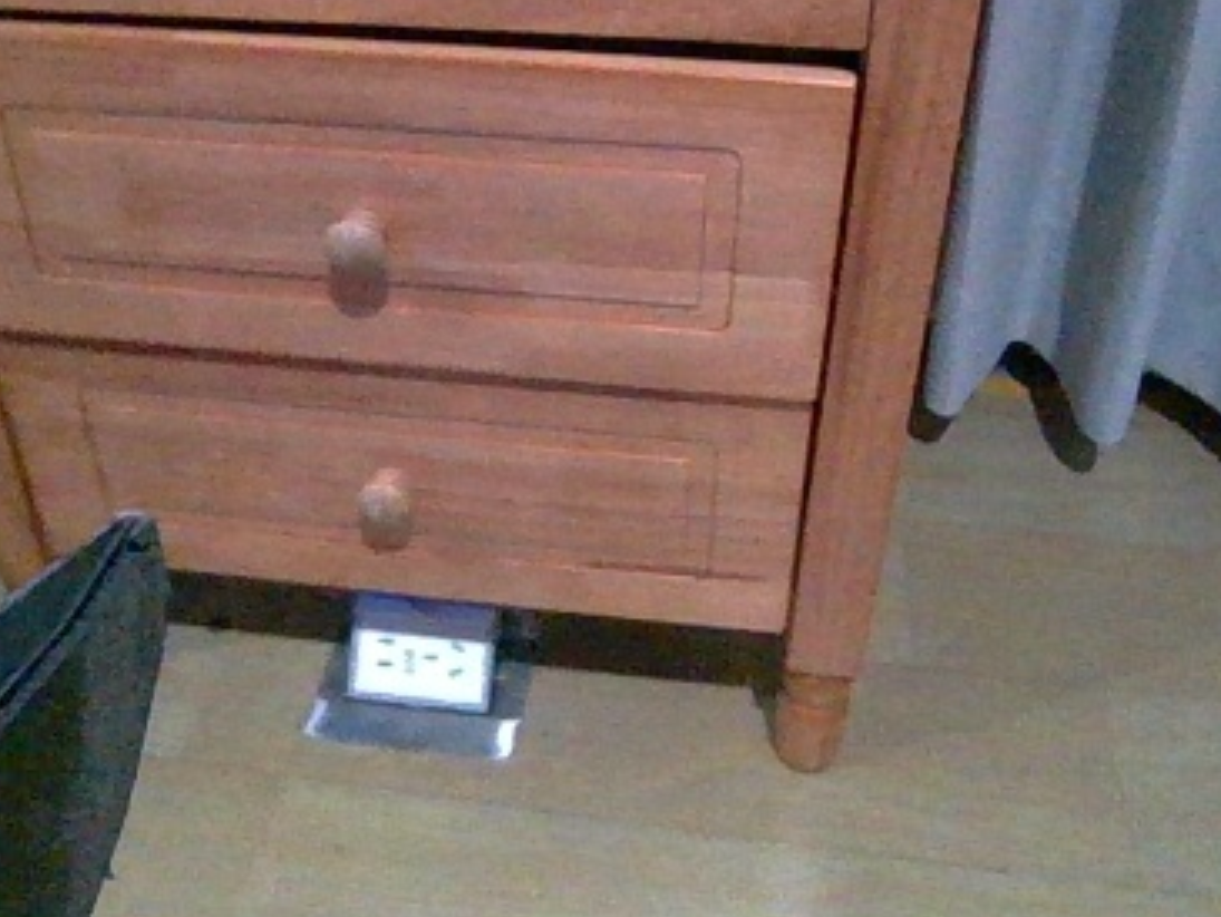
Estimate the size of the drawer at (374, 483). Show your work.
Physical span ~ 37.4 cm
Edge pixels: (22, 454), (799, 520)
Span in the image = sqrt((799 - 22)**2 + (520 - 454)**2) = 780 px
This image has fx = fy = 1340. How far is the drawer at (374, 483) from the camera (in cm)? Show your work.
Depth = focal length * physical span / span in the image = 1340 * 37.4 / 780 = 64.3 cm
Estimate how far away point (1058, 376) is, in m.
0.942
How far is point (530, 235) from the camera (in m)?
0.535
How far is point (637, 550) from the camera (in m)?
0.629
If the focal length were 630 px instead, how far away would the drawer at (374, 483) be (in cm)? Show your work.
Depth = focal length * physical span / span in the image = 630 * 37.4 / 780 = 30.2 cm
